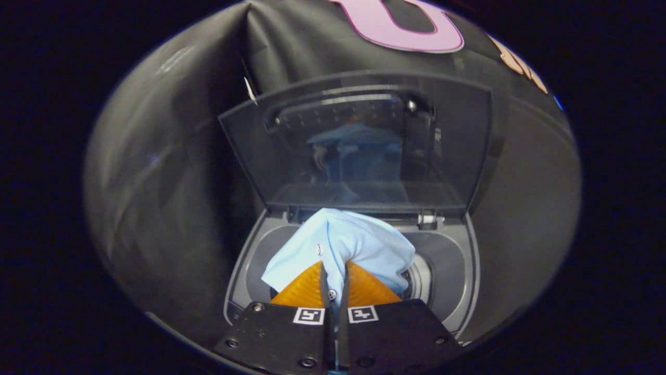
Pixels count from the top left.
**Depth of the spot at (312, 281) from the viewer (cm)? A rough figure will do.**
approximately 10 centimeters

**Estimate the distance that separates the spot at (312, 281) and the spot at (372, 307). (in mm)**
approximately 50 millimeters

